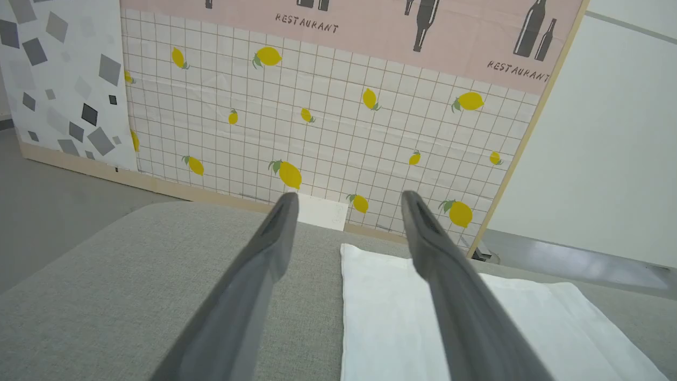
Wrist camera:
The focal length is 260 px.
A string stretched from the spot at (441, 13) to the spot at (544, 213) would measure 0.894 m.
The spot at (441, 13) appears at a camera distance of 0.672 m.
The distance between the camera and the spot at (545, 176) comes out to 1.000 m.
